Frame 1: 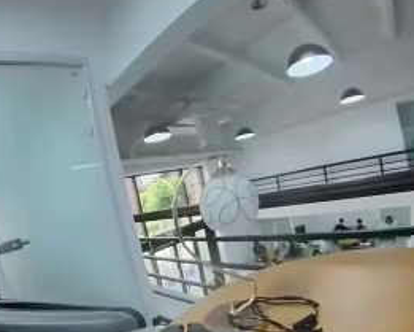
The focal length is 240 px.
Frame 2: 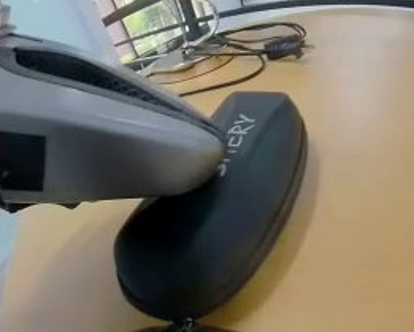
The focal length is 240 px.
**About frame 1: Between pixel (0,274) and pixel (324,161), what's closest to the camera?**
Pixel (0,274)

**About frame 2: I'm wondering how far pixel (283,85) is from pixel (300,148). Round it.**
Around 0.2 m

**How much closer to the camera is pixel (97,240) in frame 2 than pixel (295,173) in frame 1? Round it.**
6.2 m

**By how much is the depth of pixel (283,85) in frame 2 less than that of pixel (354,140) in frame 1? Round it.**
5.3 m

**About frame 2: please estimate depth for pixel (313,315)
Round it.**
Around 0.1 m

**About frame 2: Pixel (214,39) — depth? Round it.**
Around 0.4 m

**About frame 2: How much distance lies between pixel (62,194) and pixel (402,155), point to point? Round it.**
Around 0.2 m

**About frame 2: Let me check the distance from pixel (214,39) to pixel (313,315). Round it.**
Around 0.4 m

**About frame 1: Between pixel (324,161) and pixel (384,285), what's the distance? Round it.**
Around 6.1 m

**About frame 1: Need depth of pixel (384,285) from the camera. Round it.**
Around 0.5 m

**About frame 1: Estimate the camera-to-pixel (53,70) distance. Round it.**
Around 1.6 m

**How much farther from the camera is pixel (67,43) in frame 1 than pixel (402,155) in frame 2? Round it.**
1.6 m

